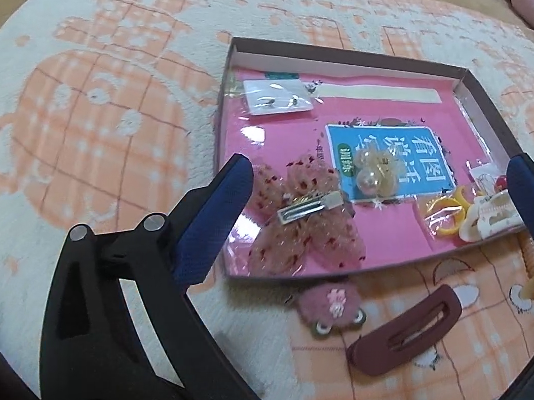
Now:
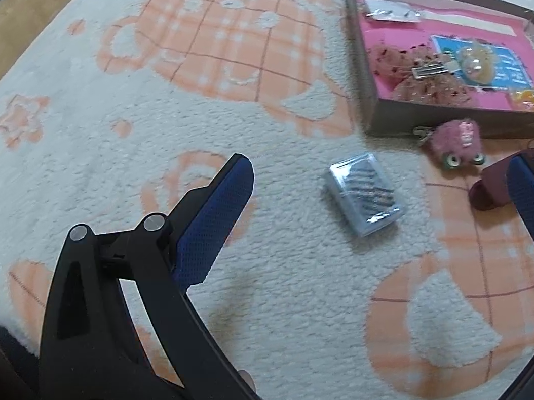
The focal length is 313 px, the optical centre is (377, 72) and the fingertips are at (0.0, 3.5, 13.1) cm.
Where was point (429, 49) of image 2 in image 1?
[312, 162]
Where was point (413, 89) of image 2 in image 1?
[279, 238]
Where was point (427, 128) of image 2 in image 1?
[294, 289]
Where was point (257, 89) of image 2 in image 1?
[115, 228]
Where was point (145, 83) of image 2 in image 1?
[20, 213]
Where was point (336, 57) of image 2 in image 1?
[201, 175]
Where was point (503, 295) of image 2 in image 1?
out of view
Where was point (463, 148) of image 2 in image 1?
[333, 319]
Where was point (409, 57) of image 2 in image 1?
[278, 189]
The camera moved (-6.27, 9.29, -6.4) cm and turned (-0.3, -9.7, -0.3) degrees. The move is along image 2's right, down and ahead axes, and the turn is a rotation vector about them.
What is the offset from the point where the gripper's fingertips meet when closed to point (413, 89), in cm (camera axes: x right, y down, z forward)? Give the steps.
In image 1: (279, 238)
Lens distortion: too large to triangulate
Estimated depth ~ 24.7 cm
Right of the camera = (x - centre x) * depth / focal length = (413 - 377) * 24.7 / 313 = 2.8 cm
Down from the camera = (y - centre y) * depth / focal length = (89 - 72) * 24.7 / 313 = 1.3 cm
From the fingertips = (right, down, depth) - fingertips = (2.8, 1.3, 24.7) - (0.0, 3.5, 13.1) = (2.8, -2.2, 11.6) cm
Between the fingers? no
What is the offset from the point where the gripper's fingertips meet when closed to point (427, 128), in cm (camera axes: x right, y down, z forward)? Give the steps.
In image 1: (294, 289)
Lens distortion: too large to triangulate
Estimated depth ~ 22.6 cm
Right of the camera = (x - centre x) * depth / focal length = (427 - 377) * 22.6 / 313 = 3.6 cm
Down from the camera = (y - centre y) * depth / focal length = (128 - 72) * 22.6 / 313 = 4.0 cm
From the fingertips = (right, down, depth) - fingertips = (3.6, 4.0, 22.6) - (0.0, 3.5, 13.1) = (3.6, 0.5, 9.5) cm
Between the fingers? no
